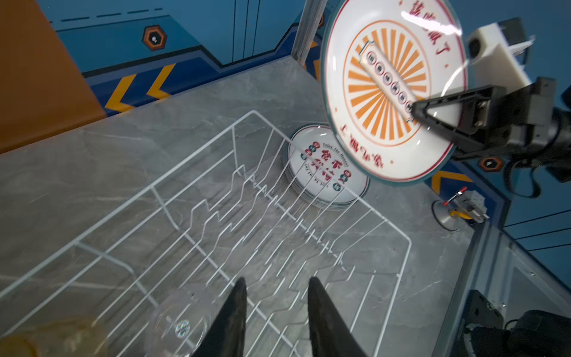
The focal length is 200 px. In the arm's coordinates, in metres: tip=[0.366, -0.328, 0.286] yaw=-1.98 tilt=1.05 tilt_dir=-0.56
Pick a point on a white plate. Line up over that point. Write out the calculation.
White plate: pixel (312, 138)
Going straight down, the gripper lands at: (232, 305)
Gap right in the picture ≈ 0.147 m
Gap up in the picture ≈ 0.319 m
Picture right, in the arm's axes = (cos(yaw), sin(yaw)) = (cos(-1.98), sin(-1.98)) = (-0.398, -0.917)
Picture up, in the arm's axes = (-sin(yaw), cos(yaw)) = (0.917, -0.398)
Move = gap right × picture right + gap up × picture up = 0.147 × (-0.398, -0.917) + 0.319 × (0.917, -0.398) = (0.234, -0.262) m
Target = tip + move = (0.366, -0.328) + (0.234, -0.262) = (0.600, -0.590) m
Length of the move = √(0.234² + (-0.262)²) = 0.351 m
Lined up already (within 0.02 m)? 0.351 ≥ 0.02, so no
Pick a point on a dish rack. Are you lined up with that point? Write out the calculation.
Dish rack: pixel (224, 220)
Going straight down, the gripper lands at: (232, 305)
Gap right in the picture ≈ -0.029 m
Gap up in the picture ≈ 0.127 m
Picture right, in the arm's axes = (cos(yaw), sin(yaw)) = (cos(-1.98), sin(-1.98)) = (-0.398, -0.917)
Picture up, in the arm's axes = (-sin(yaw), cos(yaw)) = (0.917, -0.398)
Move = gap right × picture right + gap up × picture up = -0.029 × (-0.398, -0.917) + 0.127 × (0.917, -0.398) = (0.128, -0.024) m
Target = tip + move = (0.366, -0.328) + (0.128, -0.024) = (0.494, -0.352) m
Length of the move = √(0.128² + (-0.024)²) = 0.130 m
Lined up (within 0.02 m)? 0.130 ≥ 0.02, so no
